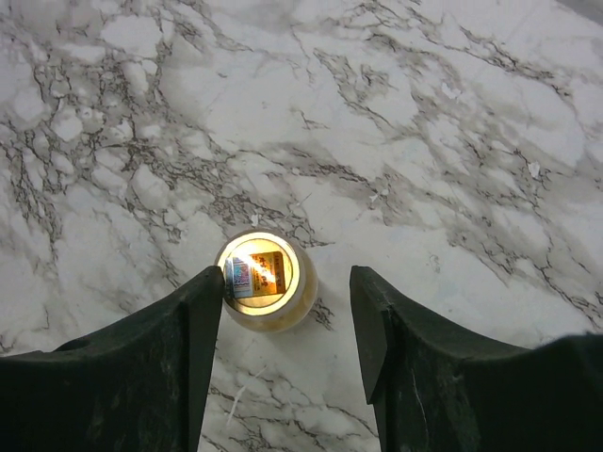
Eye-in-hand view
Q: Check if the surface at (331, 275) is closer to camera than the amber bottle near (266, 281). Reply YES or NO.
A: NO
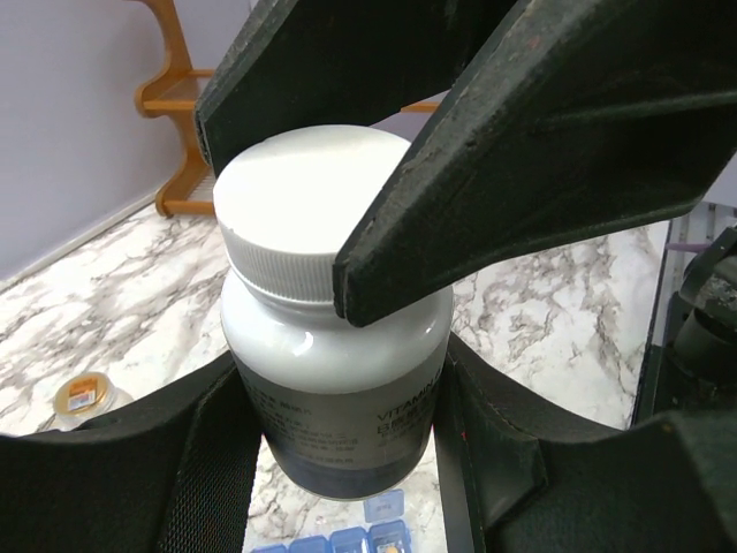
Q: Check if the white-capped bottle near (328, 369) is closer to camera than the surface at (61, 240). Reply YES or NO.
A: YES
